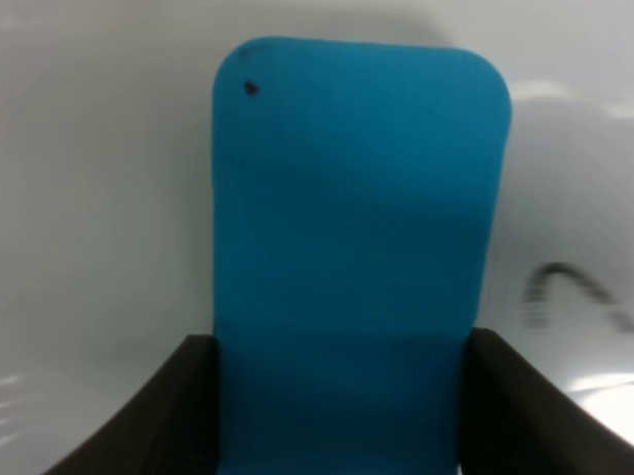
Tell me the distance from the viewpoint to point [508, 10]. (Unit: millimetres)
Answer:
117 millimetres
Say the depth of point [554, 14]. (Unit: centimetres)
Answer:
11.7 centimetres
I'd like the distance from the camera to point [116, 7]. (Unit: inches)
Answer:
4.8 inches
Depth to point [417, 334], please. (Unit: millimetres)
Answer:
111 millimetres
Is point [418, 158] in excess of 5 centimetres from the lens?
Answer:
yes
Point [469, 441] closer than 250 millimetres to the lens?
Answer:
yes
